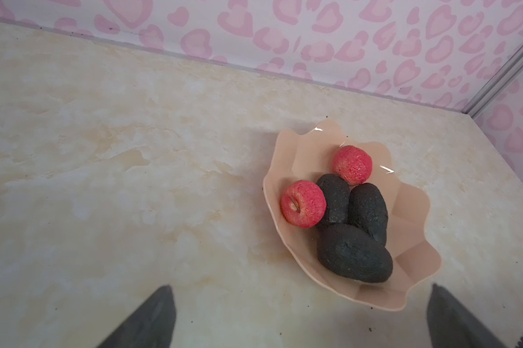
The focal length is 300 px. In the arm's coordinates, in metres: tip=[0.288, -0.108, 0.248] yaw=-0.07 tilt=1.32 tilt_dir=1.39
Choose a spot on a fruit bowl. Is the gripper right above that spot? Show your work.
Fruit bowl: at (302, 158)
Where the gripper would land: below the picture
Error right in the picture ≈ 0.092 m
Error up in the picture ≈ 0.265 m
Picture right, in the arm's axes = (cos(yaw), sin(yaw)) = (cos(-0.07), sin(-0.07)) = (0.998, -0.070)
Picture up, in the arm's axes = (-sin(yaw), cos(yaw)) = (0.070, 0.998)
Move = error right * picture right + error up * picture up = 0.092 * (0.998, -0.070) + 0.265 * (0.070, 0.998) = (0.110, 0.258) m
New position = tip + move = (0.288, -0.108) + (0.110, 0.258) = (0.398, 0.150) m
Distance to move = sqrt(0.110^2 + 0.258^2) = 0.280 m
Lined up (within 0.02 m)? 0.280 >= 0.02, so no
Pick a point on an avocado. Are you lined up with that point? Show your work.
Avocado: at (352, 254)
Where the gripper would land: below the picture
Error right in the picture ≈ 0.139 m
Error up in the picture ≈ 0.125 m
Picture right, in the arm's axes = (cos(yaw), sin(yaw)) = (cos(-0.07), sin(-0.07)) = (0.998, -0.070)
Picture up, in the arm's axes = (-sin(yaw), cos(yaw)) = (0.070, 0.998)
Move = error right * picture right + error up * picture up = 0.139 * (0.998, -0.070) + 0.125 * (0.070, 0.998) = (0.147, 0.115) m
New position = tip + move = (0.288, -0.108) + (0.147, 0.115) = (0.435, 0.007) m
Distance to move = sqrt(0.147^2 + 0.115^2) = 0.187 m
Lined up (within 0.02 m)? 0.187 >= 0.02, so no
